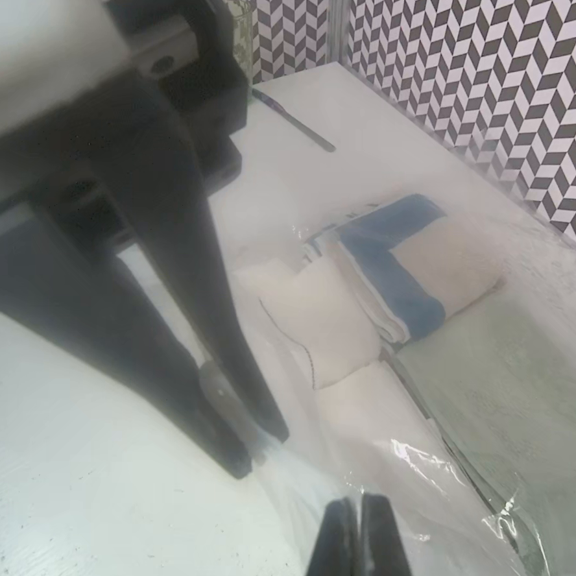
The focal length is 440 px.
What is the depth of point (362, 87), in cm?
82.1
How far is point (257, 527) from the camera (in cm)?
35.1
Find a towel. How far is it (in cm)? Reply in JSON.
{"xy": [408, 255], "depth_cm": 54.8}
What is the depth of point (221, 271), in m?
0.110
